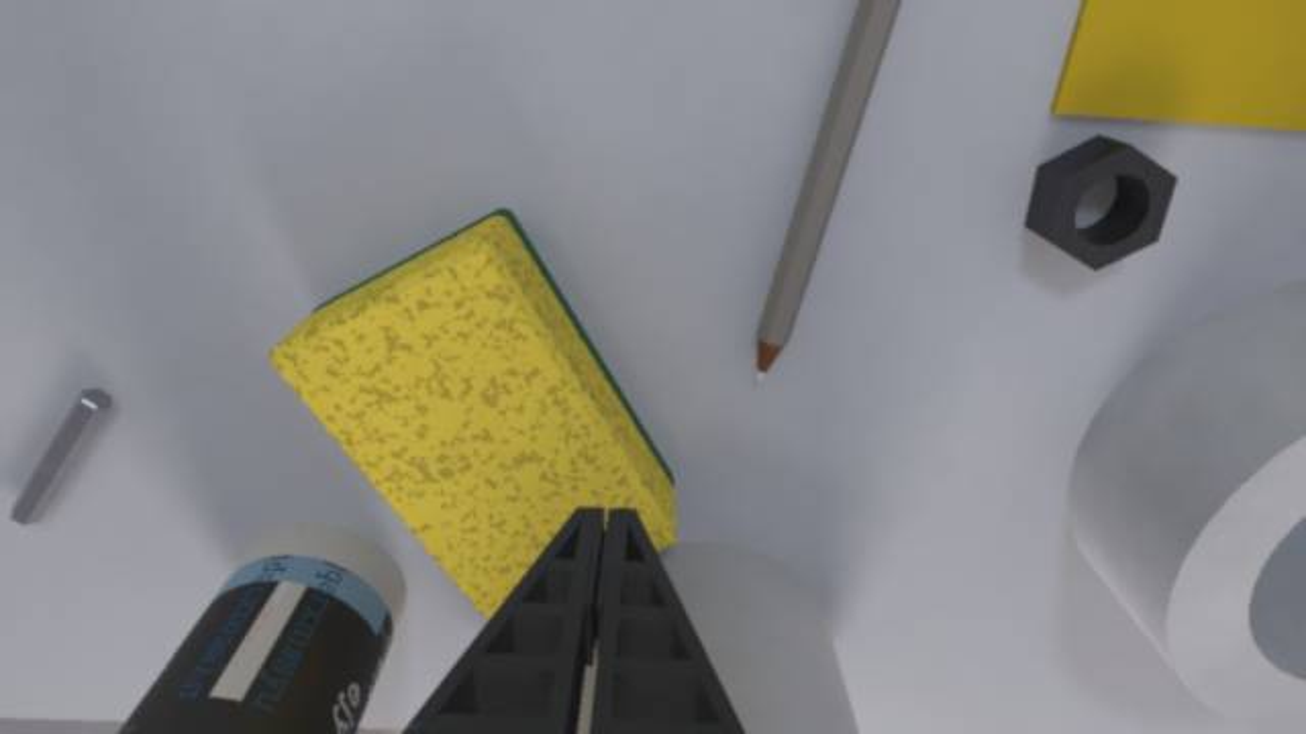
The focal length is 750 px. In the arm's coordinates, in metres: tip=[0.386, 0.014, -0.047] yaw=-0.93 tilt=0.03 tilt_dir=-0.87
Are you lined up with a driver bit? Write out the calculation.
Driver bit: at (62, 455)
Spot straight below the gripper: (613, 445)
Offset right in the picture ≈ -0.154 m
Offset up in the picture ≈ -0.020 m
Picture right, in the arm's axes = (cos(yaw), sin(yaw)) = (cos(-0.93), sin(-0.93)) = (0.598, -0.802)
Picture up, in the arm's axes = (-sin(yaw), cos(yaw)) = (0.802, 0.598)
Move = offset right × picture right + offset up × picture up = -0.154 × (0.598, -0.802) + (-0.020) × (0.802, 0.598) = (-0.108, 0.112) m
Goal = tip + move = (0.386, 0.014) + (-0.108, 0.112) = (0.278, 0.126) m
Distance to move = √((-0.108)² + 0.112²) = 0.156 m
Lined up (within 0.02 m)? 0.156 ≥ 0.02, so no
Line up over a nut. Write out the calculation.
Nut: at (1125, 213)
Spot straight below the gripper: (613, 445)
Offset right in the picture ≈ 0.121 m
Offset up in the picture ≈ 0.054 m
Picture right, in the arm's axes = (cos(yaw), sin(yaw)) = (cos(-0.93), sin(-0.93)) = (0.598, -0.802)
Picture up, in the arm's axes = (-sin(yaw), cos(yaw)) = (0.802, 0.598)
Move = offset right × picture right + offset up × picture up = 0.121 × (0.598, -0.802) + 0.054 × (0.802, 0.598) = (0.116, -0.065) m
Goal = tip + move = (0.386, 0.014) + (0.116, -0.065) = (0.502, -0.051) m
Distance to move = √(0.116² + (-0.065)²) = 0.133 m
Lined up already (within 0.02 m)? 0.133 ≥ 0.02, so no
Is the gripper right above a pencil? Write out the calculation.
Pencil: at (825, 174)
Spot straight below the gripper: (613, 445)
Offset right in the picture ≈ 0.047 m
Offset up in the picture ≈ 0.062 m
Picture right, in the arm's axes = (cos(yaw), sin(yaw)) = (cos(-0.93), sin(-0.93)) = (0.598, -0.802)
Picture up, in the arm's axes = (-sin(yaw), cos(yaw)) = (0.802, 0.598)
Move = offset right × picture right + offset up × picture up = 0.047 × (0.598, -0.802) + 0.062 × (0.802, 0.598) = (0.078, -0.001) m
Goal = tip + move = (0.386, 0.014) + (0.078, -0.001) = (0.464, 0.013) m
Distance to move = √(0.078² + (-0.001)²) = 0.078 m
Lined up (within 0.02 m)? 0.078 ≥ 0.02, so no
